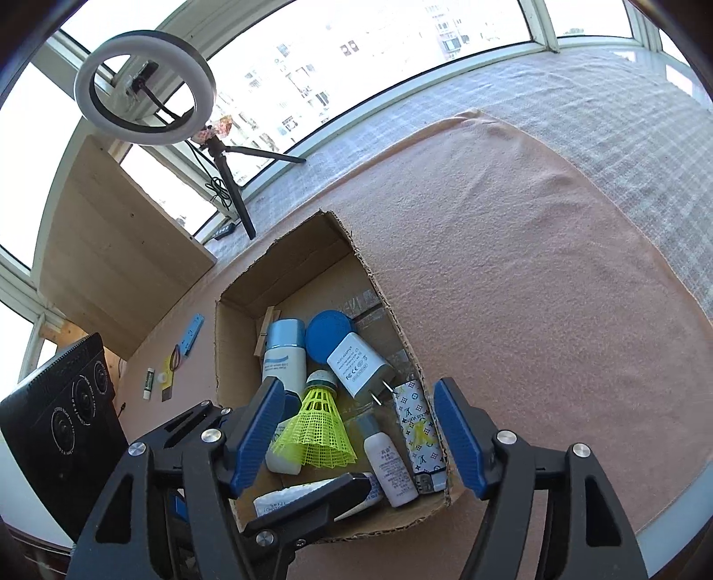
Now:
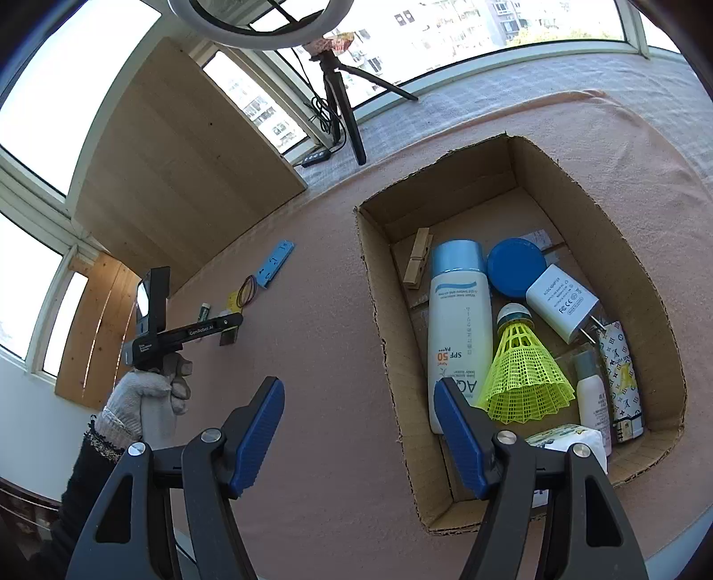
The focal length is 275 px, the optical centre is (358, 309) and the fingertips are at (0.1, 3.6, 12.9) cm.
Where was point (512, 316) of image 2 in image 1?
[311, 383]
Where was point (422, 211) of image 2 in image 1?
[273, 289]
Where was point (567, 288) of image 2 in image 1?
[356, 356]
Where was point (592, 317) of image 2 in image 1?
[380, 380]
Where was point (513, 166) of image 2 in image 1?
[340, 235]
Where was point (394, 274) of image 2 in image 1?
[252, 348]
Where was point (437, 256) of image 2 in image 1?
[270, 334]
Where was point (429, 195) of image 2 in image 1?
[276, 275]
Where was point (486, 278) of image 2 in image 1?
[302, 350]
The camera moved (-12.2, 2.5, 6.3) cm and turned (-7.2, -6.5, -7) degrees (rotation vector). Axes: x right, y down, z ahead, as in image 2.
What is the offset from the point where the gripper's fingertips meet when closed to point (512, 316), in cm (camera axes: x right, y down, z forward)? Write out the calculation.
In image 1: (311, 383)
Lens distortion: too large to triangulate
Depth ~ 16.3 cm
Right of the camera ~ 10.3 cm
Down from the camera ~ 0.5 cm
From the fingertips = (right, down, depth) - fingertips = (10.3, 0.5, 16.3) - (0.1, 3.6, 12.9) = (10.2, -3.1, 3.4) cm
Between the fingers? no
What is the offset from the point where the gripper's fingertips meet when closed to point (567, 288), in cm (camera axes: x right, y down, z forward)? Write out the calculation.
In image 1: (356, 356)
Lens distortion: too large to triangulate
Depth ~ 14.7 cm
Right of the camera ~ 14.3 cm
Down from the camera ~ -1.4 cm
From the fingertips = (right, down, depth) - fingertips = (14.3, -1.4, 14.7) - (0.1, 3.6, 12.9) = (14.2, -5.0, 1.8) cm
Between the fingers? no
